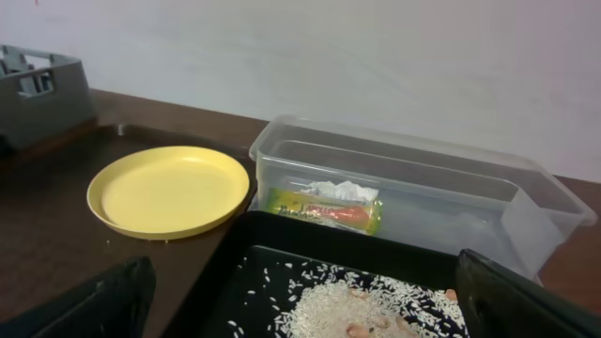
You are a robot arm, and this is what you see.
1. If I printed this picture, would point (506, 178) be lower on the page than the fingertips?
no
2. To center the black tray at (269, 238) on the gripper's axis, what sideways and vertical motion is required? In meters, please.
left 0.031 m, down 0.131 m
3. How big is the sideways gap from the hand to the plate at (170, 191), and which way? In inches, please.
left 6.5 in
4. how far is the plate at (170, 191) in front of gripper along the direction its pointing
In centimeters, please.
~26.8 cm
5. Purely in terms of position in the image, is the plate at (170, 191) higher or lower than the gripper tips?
higher
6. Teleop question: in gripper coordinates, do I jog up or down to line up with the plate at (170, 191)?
down
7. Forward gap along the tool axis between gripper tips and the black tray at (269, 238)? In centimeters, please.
~19.0 cm
